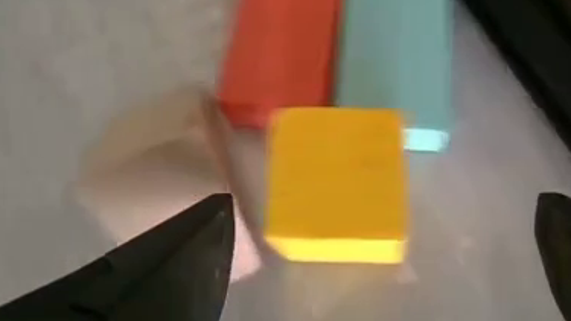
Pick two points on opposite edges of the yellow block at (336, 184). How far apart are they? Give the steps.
True size ≈ 2.9 cm
Endpoints: (267, 183), (407, 186)
Size in pixels = sqrt((407 - 267)^2 + (186 - 183)^2) = 140 px
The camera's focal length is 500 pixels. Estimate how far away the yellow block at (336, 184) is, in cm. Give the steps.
Distance from the camera = focal length * true size / size in pixels = 500 * 2.9 / 140 = 10.4 cm
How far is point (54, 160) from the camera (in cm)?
14.5
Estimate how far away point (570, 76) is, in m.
0.130
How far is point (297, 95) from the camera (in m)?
0.129
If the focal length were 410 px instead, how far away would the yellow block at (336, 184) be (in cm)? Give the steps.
Distance from the camera = focal length * true size / size in pixels = 410 * 2.9 / 140 = 8.5 cm
